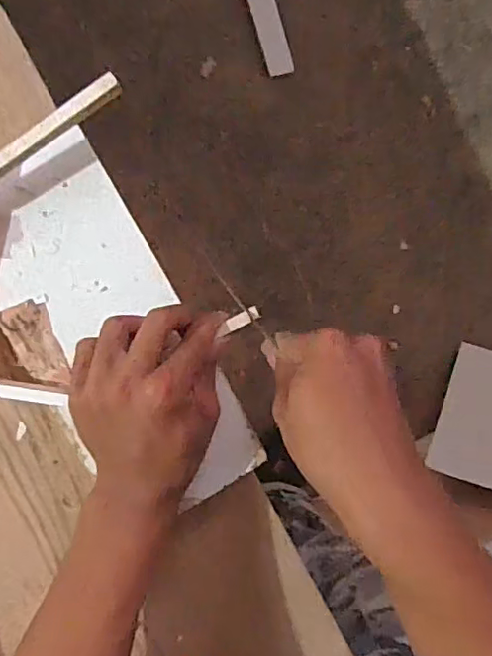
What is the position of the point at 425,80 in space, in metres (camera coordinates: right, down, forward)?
(0.388, -0.535, 1.220)

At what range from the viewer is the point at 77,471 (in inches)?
17.32

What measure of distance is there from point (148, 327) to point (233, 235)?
0.887 meters

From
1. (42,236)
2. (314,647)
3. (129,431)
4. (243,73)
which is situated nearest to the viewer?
(129,431)

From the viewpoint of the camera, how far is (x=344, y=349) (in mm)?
336

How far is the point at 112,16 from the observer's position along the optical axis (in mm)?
1171

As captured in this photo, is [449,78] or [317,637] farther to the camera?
[449,78]

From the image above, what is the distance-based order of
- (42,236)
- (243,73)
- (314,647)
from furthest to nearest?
(243,73) → (314,647) → (42,236)

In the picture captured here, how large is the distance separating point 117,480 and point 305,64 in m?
1.085

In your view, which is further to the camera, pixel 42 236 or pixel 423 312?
pixel 423 312

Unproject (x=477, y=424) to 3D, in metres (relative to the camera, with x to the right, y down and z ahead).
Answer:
(0.478, 0.200, 1.157)

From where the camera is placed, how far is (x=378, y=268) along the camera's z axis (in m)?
1.270

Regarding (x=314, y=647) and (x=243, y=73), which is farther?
(x=243, y=73)

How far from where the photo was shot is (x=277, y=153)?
120.8 centimetres

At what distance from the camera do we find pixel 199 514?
1.498ft

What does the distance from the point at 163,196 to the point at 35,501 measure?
2.834 ft

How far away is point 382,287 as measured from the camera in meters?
1.277

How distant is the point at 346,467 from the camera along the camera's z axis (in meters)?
0.316

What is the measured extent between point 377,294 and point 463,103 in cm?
47.3

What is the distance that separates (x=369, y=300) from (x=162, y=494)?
976 millimetres

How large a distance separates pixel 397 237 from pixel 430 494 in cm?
103.2

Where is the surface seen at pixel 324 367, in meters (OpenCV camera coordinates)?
(0.046, 0.023, 0.330)

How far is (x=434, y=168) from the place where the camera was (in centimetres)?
125.0
